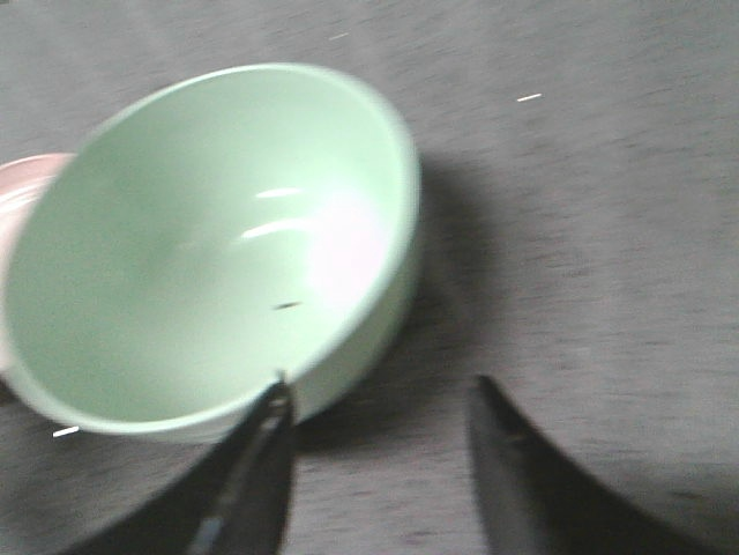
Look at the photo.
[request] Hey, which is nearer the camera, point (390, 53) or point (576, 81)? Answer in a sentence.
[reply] Out of point (390, 53) and point (576, 81), closest to the camera is point (576, 81).
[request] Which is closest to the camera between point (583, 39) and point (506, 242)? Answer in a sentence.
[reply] Checking point (583, 39) against point (506, 242), the one with less depth is point (506, 242).
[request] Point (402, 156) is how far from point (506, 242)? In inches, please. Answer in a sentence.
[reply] The straight-line distance between point (506, 242) and point (402, 156) is 3.9 inches.
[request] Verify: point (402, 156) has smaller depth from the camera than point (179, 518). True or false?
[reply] false
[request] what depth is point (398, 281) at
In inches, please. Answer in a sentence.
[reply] Looking through the camera, point (398, 281) is about 8.2 inches away.
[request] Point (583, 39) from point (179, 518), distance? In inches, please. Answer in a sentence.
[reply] The distance separating point (583, 39) and point (179, 518) is roughly 15.7 inches.
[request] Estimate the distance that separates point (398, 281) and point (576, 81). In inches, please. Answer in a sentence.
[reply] Between point (398, 281) and point (576, 81), the distance is 9.1 inches.
